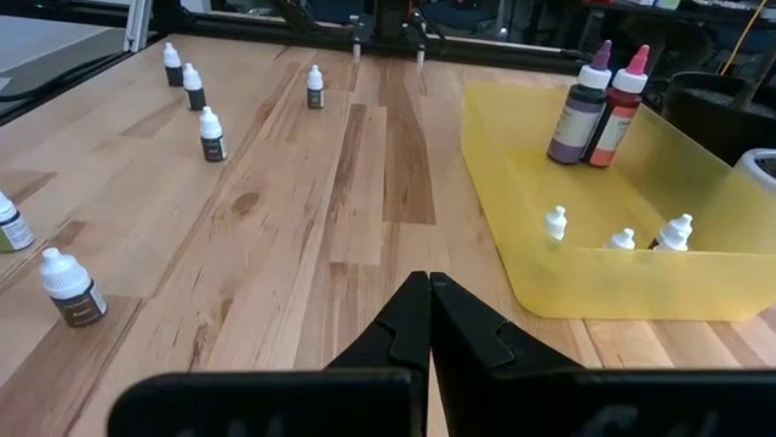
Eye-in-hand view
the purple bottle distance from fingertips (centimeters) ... 35.7
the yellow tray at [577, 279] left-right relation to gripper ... right
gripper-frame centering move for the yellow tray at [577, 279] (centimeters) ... right by 10.1, down by 5.8
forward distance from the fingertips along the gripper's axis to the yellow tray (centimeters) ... 10.6
